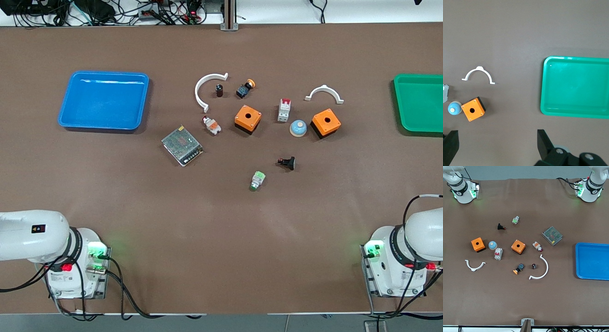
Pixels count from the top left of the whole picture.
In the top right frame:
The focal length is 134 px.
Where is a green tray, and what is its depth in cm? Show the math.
Location: (544, 86)
Endpoints: (577, 117), (581, 57)
Span in the image = sqrt((581 - 577)**2 + (117 - 57)**2) = 60 px
True span ~ 26.5 cm
Distance from the camera = focal length * true span / span in the image = 134 * 26.5 / 60 = 59.2 cm
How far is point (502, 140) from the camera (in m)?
0.652
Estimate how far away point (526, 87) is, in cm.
61.8
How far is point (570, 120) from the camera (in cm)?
62.4
